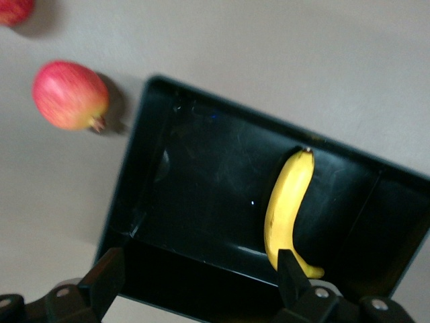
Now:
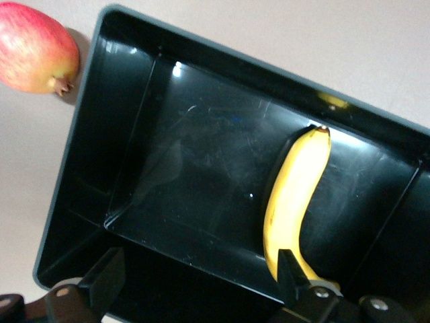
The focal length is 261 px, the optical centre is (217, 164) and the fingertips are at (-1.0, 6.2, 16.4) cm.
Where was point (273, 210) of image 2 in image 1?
[272, 215]
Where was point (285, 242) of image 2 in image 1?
[282, 240]
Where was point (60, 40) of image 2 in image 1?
[98, 88]
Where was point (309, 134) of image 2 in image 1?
[297, 155]
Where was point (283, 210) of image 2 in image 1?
[279, 215]
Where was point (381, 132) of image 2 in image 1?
[350, 154]
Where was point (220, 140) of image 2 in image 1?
[227, 160]
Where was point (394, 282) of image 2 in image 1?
[364, 264]
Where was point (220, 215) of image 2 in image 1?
[228, 220]
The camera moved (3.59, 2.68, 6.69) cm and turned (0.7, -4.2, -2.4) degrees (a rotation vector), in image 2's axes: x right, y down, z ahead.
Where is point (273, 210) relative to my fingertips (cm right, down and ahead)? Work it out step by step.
Same point in image 1: (272, 215)
Lens distortion: small
Corrected for the turn = (272, 215) rotated by (-0.7, 4.2, 2.4) degrees = (290, 222)
Shift in x = 290 − 273 = 17 px
Pixels from centre = 290 − 217 = 73 px
Depth = (focal length × move right − pixels from centre × move ahead) ÷ shift = (261 × 3.59 − 73 × 6.69) ÷ 17 = (936.99 − 488.37) ÷ 17 = 448.62 ÷ 17 = 26.4 cm
Right of the camera = (x − centre x) × depth ÷ focal length = (273 − 217) × 26.4 ÷ 261 = 5.7 cm
Down from the camera = (y − centre y) × depth ÷ focal length = (210 − 164) × 26.4 ÷ 261 = 4.7 cm
Offset = (right, down, depth) − fingertips = (5.7, 4.7, 26.4) − (-1.0, 6.2, 16.4) = (6.7, -1.5, 10.0) cm
Between the fingers? no
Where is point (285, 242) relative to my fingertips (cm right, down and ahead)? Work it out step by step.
Same point in image 1: (282, 240)
Lens distortion: small
Corrected for the turn = (282, 240) rotated by (-0.7, 4.2, 2.4) degrees = (300, 248)
Shift in x = 300 − 285 = 15 px
Pixels from centre = 300 − 217 = 83 px
Depth = (focal length × move right − pixels from centre × move ahead) ÷ shift = (261 × 3.59 − 83 × 6.69) ÷ 15 = (936.99 − 555.27) ÷ 15 = 381.72 ÷ 15 = 25.4 cm
Right of the camera = (x − centre x) × depth ÷ focal length = (285 − 217) × 25.4 ÷ 261 = 6.6 cm
Down from the camera = (y − centre y) × depth ÷ focal length = (242 − 164) × 25.4 ÷ 261 = 7.6 cm
Offset = (right, down, depth) − fingertips = (6.6, 7.6, 25.4) − (-1.0, 6.2, 16.4) = (7.6, 1.4, 9.0) cm
Between the fingers? no
